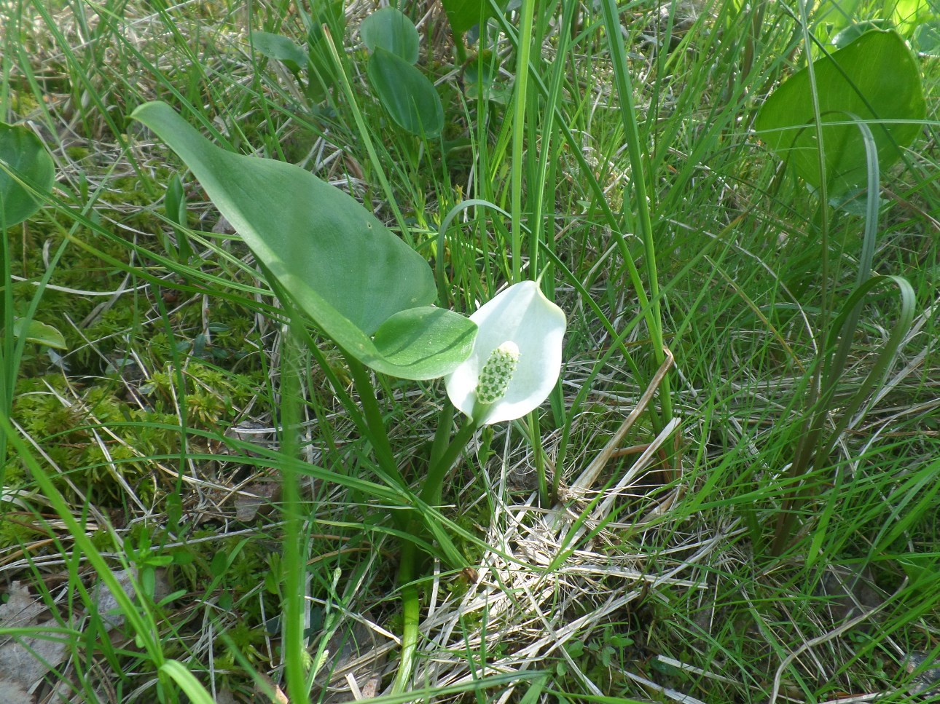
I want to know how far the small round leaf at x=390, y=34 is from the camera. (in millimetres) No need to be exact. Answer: 461 mm
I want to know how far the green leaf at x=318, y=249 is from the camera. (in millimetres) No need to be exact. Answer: 274 mm
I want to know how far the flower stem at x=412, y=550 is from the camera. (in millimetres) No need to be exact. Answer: 316 mm
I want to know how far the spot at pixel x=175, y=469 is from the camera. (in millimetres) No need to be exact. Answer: 350 mm
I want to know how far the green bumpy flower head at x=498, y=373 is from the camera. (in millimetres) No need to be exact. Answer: 278 mm
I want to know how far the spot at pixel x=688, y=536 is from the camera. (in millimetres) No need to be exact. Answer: 340 mm
